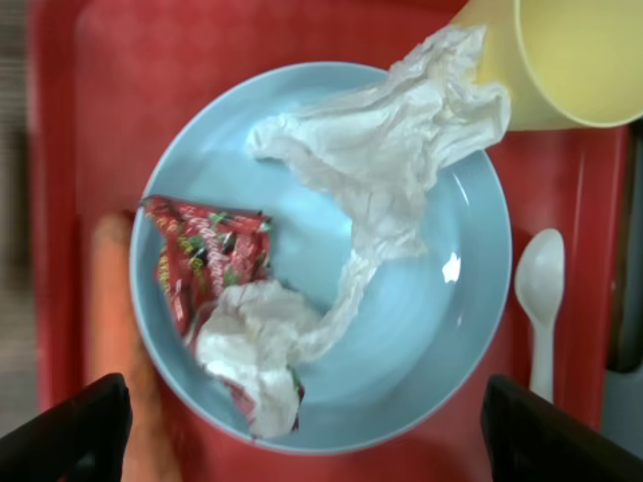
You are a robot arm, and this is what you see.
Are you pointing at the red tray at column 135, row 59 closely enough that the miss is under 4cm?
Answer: no
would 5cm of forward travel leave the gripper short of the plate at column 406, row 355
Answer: yes
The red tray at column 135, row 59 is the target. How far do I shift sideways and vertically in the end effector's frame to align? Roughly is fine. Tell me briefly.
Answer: It's 8cm left and 6cm up in the gripper's frame.
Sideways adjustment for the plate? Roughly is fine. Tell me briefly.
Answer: Close to 5cm right.
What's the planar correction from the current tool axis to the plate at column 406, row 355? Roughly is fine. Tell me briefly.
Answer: Go 5cm right and 9cm down.
